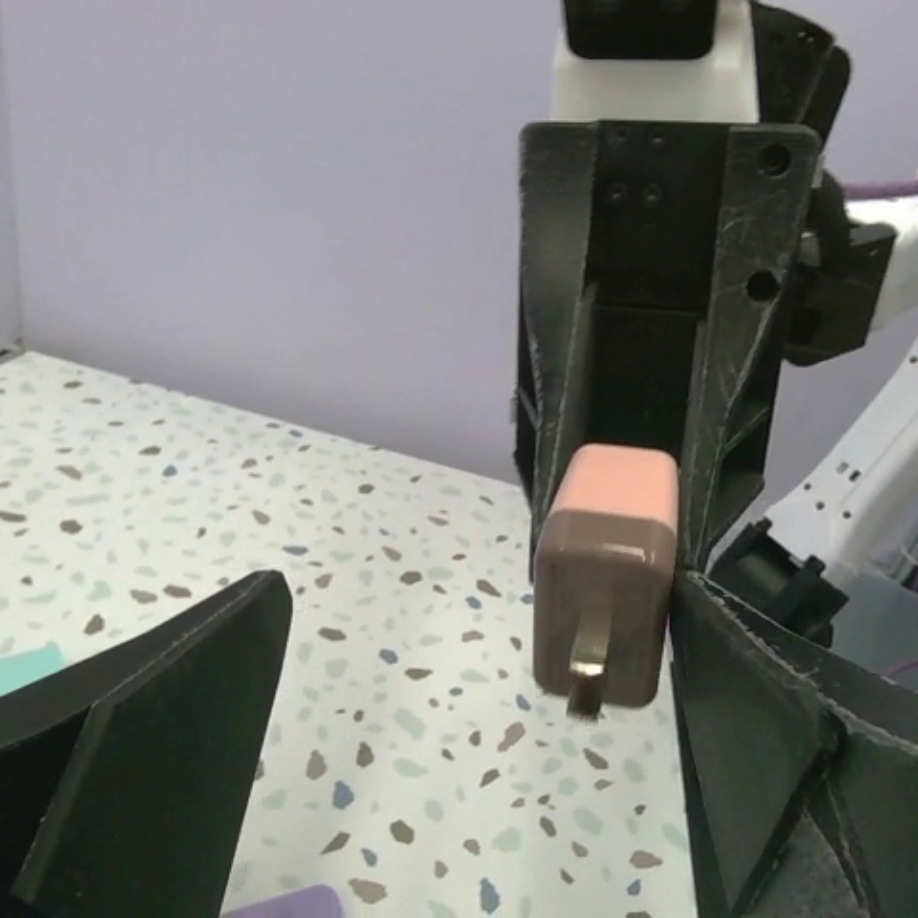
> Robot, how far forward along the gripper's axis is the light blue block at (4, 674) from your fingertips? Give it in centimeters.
11.5 centimeters
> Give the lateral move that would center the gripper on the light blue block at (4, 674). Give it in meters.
0.287 meters to the left
